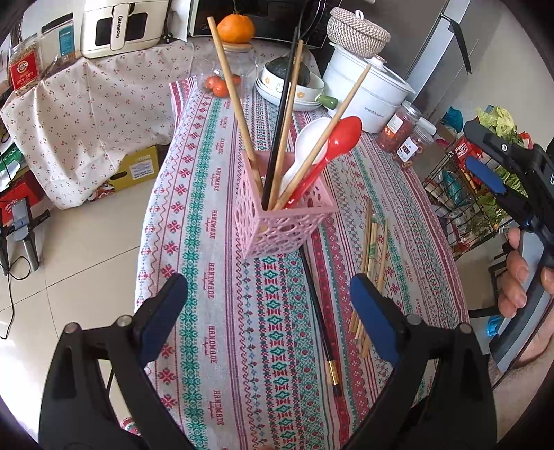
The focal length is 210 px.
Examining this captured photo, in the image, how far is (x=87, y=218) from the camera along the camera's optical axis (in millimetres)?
481

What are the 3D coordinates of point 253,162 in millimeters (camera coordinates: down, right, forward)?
(-52, -13, 194)

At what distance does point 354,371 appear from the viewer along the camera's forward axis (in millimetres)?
191

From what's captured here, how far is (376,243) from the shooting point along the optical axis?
0.995 feet

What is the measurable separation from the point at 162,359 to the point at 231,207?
20.0 cm

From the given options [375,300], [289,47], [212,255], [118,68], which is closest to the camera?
[375,300]

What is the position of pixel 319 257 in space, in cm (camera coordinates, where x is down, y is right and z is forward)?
(5.1, 6.6, 26.6)

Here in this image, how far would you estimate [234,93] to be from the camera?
154 millimetres

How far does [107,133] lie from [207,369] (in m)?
0.601

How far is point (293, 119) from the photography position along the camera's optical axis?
1.394 ft

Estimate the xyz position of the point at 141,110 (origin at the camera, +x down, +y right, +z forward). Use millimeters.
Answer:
(-300, -352, 465)

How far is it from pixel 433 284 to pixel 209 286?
0.374 m

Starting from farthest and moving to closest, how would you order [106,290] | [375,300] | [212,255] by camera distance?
1. [106,290]
2. [212,255]
3. [375,300]

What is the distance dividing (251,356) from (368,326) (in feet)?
0.484

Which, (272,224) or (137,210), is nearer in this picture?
(272,224)

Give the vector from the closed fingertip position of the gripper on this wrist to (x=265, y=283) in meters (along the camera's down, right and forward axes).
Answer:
(0.038, -0.002, 0.101)

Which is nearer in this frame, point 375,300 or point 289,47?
point 375,300

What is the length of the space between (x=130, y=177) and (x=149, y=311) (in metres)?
0.624

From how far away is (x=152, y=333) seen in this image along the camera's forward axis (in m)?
0.066

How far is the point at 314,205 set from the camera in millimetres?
211

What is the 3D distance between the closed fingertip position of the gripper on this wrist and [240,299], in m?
0.103

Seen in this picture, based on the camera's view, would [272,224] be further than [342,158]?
No

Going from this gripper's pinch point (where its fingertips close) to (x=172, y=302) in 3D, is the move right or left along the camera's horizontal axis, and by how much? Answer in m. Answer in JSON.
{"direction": "left", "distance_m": 0.044}

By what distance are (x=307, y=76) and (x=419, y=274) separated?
46.2 centimetres

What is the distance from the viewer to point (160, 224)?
0.232 meters

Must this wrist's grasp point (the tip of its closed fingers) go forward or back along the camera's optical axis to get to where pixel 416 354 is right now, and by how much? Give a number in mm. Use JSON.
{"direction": "back", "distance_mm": 83}

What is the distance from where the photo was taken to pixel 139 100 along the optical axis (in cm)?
43.1
